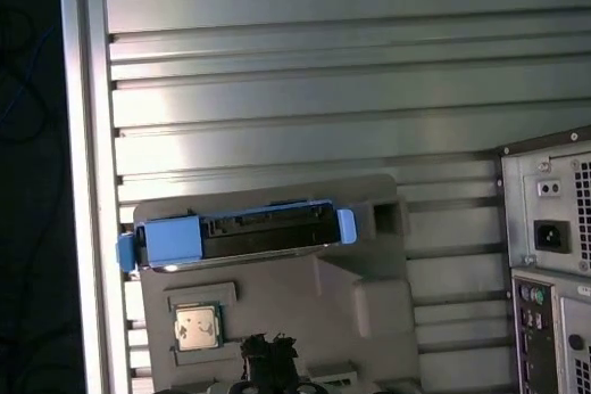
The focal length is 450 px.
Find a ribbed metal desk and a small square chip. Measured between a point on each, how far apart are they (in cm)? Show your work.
Ribbed metal desk: at (324, 65), depth ≈ 37.8 cm
Small square chip: at (196, 326), depth ≈ 35.0 cm
Difference in the image plane ≈ 23.6 cm
Depth difference = 37.8 - 35.0 = 2.8 cm
Straight-line distance = √(difference in the image plane² + depth difference²) = √(23.6² + 2.8²) = 23.8 cm
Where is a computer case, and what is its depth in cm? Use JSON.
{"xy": [551, 260], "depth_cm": 34.0}
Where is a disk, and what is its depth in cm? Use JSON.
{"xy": [244, 237], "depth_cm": 21.8}
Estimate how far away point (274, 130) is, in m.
0.38
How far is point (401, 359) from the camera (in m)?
0.37
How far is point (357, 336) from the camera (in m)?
0.37
